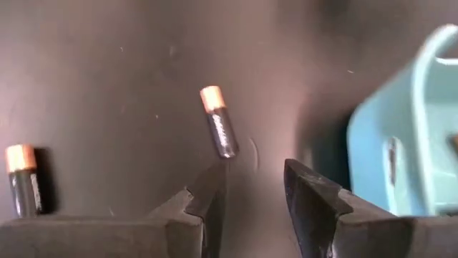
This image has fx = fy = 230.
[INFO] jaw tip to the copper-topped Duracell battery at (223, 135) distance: 6.8 cm
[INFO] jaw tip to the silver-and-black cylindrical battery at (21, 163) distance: 15.9 cm
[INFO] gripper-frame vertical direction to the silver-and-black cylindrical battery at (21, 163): down
